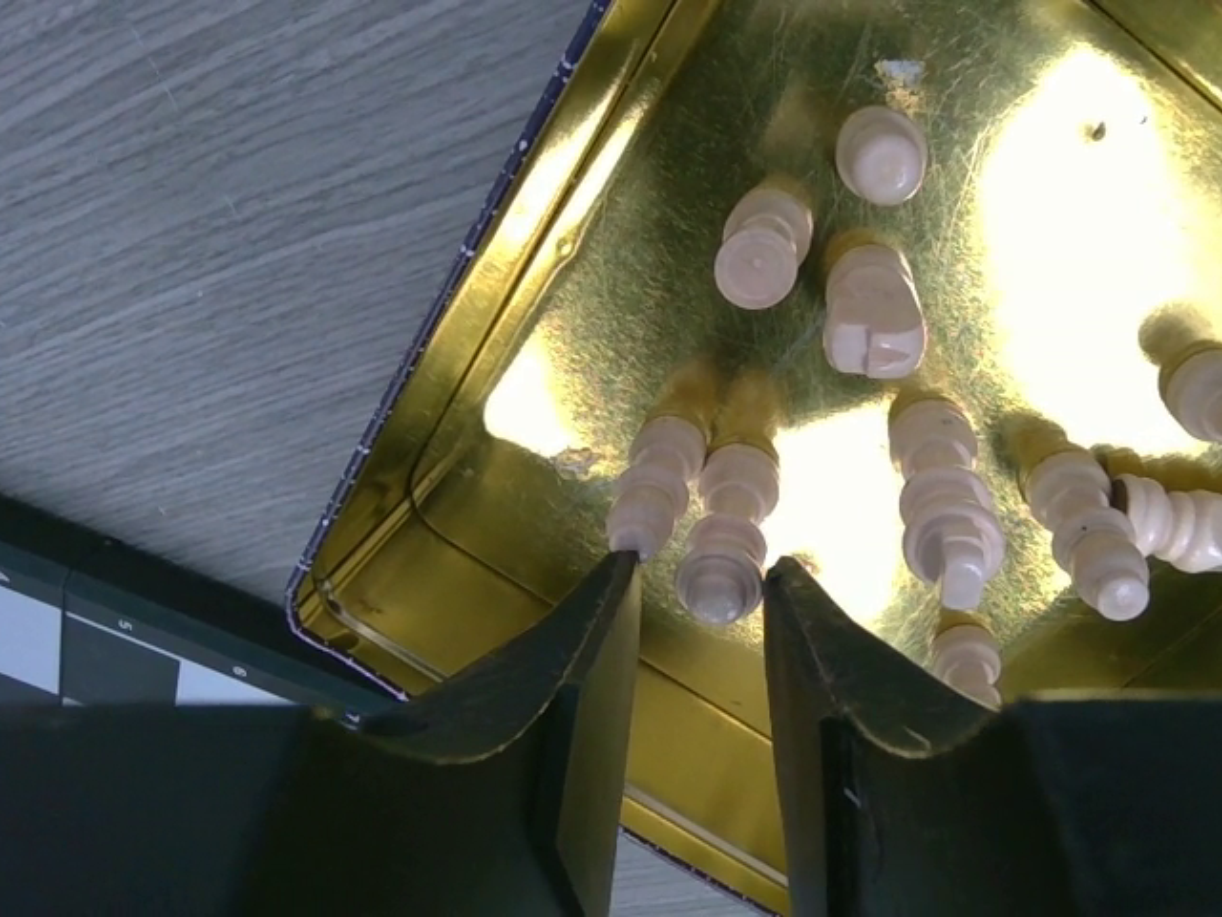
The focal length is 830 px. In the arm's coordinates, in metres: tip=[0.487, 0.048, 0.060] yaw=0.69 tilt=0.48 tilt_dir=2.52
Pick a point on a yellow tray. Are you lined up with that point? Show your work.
Yellow tray: at (1165, 201)
Going straight down, the gripper lands at: (696, 568)
Offset right in the picture ≈ 0.082 m
Offset up in the picture ≈ 0.062 m
Picture right, in the arm's axes = (cos(yaw), sin(yaw)) = (cos(0.69), sin(0.69)) = (0.771, 0.637)
Picture up, in the arm's axes = (-sin(yaw), cos(yaw)) = (-0.637, 0.771)
Move = offset right × picture right + offset up × picture up = 0.082 × (0.771, 0.637) + 0.062 × (-0.637, 0.771) = (0.024, 0.100) m
Goal = tip + move = (0.487, 0.048) + (0.024, 0.100) = (0.511, 0.148) m
Length of the move = √(0.024² + 0.100²) = 0.103 m
Lined up (within 0.02 m)? 0.103 ≥ 0.02, so no
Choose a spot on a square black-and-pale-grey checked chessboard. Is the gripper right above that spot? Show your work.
Square black-and-pale-grey checked chessboard: at (6, 650)
Going straight down, the gripper lands at: (696, 568)
Offset right in the picture ≈ -0.197 m
Offset up in the picture ≈ -0.059 m
Picture right, in the arm's axes = (cos(yaw), sin(yaw)) = (cos(0.69), sin(0.69)) = (0.771, 0.637)
Picture up, in the arm's axes = (-sin(yaw), cos(yaw)) = (-0.637, 0.771)
Move = offset right × picture right + offset up × picture up = -0.197 × (0.771, 0.637) + (-0.059) × (-0.637, 0.771) = (-0.114, -0.171) m
Goal = tip + move = (0.487, 0.048) + (-0.114, -0.171) = (0.373, -0.123) m
Length of the move = √((-0.114)² + (-0.171)²) = 0.206 m
Lined up (within 0.02 m)? 0.206 ≥ 0.02, so no
